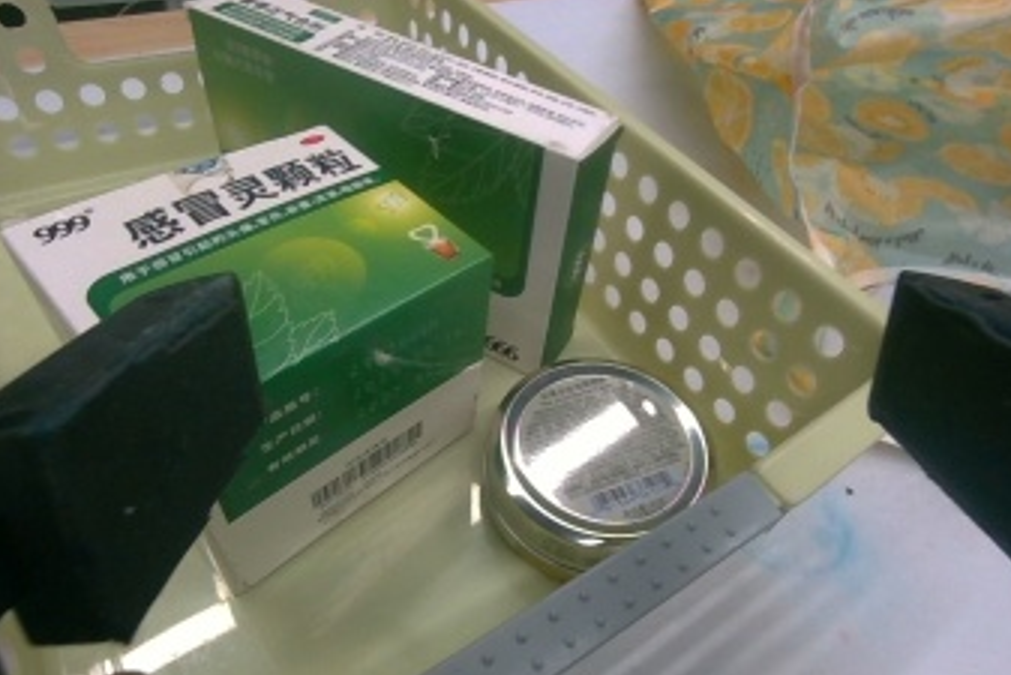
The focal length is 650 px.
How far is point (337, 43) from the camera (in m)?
0.197
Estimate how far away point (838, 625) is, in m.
0.194
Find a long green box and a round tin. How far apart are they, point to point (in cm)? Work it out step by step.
Long green box: pixel (364, 274), depth ≈ 15.3 cm
Round tin: pixel (598, 466), depth ≈ 18.9 cm
Offset in the image plane ≈ 7.8 cm
Depth offset = 18.9 − 15.3 = 3.6 cm
Straight-line distance = √(offset in the image plane² + depth offset²) = √(7.8² + 3.6²) = 8.6 cm
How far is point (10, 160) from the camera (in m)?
0.259
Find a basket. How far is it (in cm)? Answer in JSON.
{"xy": [31, 124], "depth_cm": 25.6}
